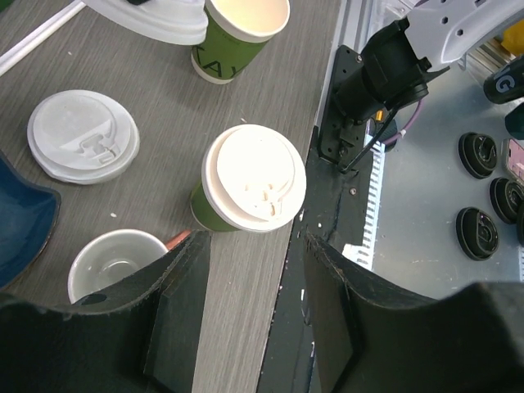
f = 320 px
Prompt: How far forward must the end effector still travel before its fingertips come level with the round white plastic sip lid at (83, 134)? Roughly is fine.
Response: Still 14 centimetres.

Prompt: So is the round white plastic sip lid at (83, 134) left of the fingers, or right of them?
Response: I'd say left.

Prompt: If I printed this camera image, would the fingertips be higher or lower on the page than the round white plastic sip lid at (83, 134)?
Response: In the camera image, the fingertips appear lower than the round white plastic sip lid at (83, 134).

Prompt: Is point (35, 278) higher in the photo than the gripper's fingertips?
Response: No.

